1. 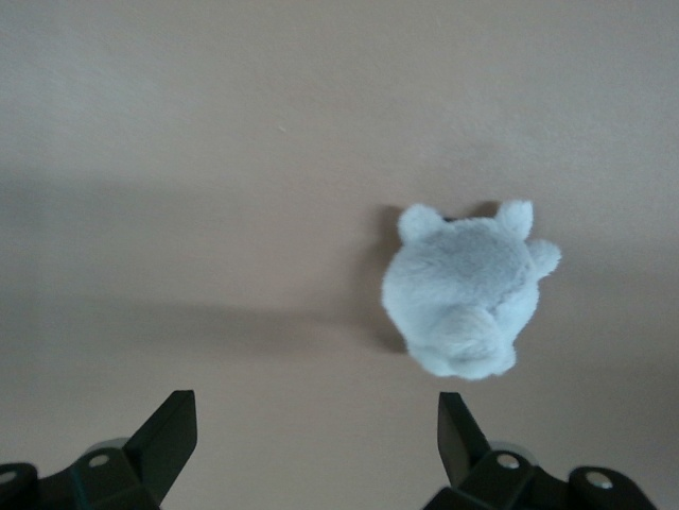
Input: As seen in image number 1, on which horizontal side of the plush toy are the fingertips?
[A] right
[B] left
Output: B
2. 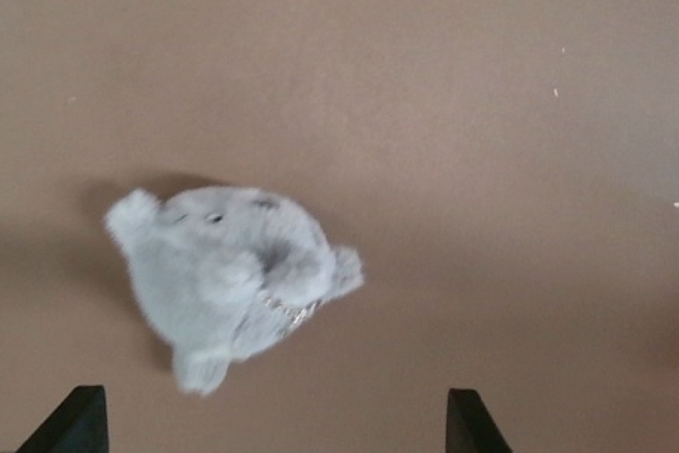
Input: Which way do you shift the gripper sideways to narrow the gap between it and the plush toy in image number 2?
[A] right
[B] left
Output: B
